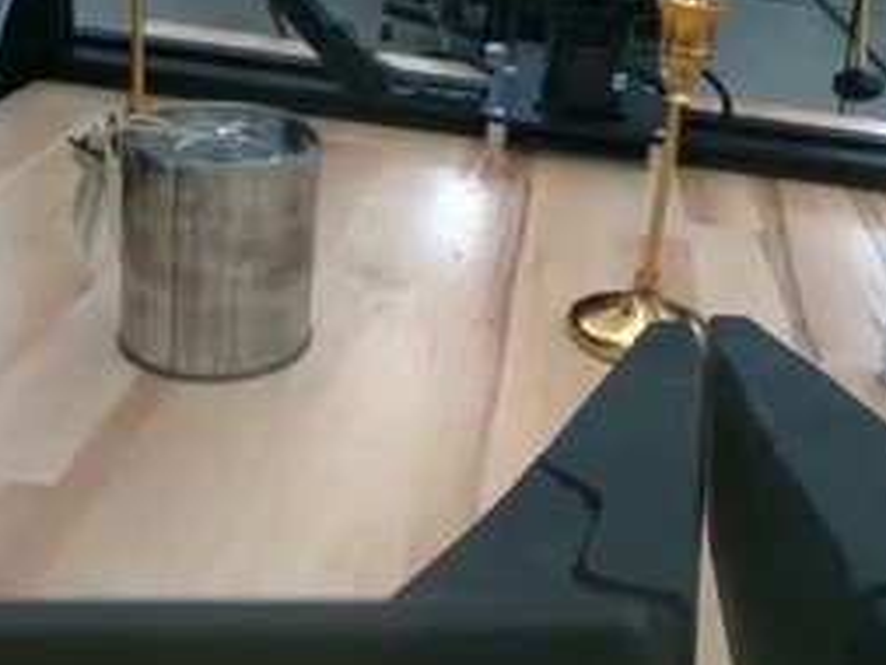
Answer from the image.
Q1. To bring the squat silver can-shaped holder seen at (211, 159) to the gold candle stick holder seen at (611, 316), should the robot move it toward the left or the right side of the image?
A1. right

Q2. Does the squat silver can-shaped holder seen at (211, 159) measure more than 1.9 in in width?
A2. yes

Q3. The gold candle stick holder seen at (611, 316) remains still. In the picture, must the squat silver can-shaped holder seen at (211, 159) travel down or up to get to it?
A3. down

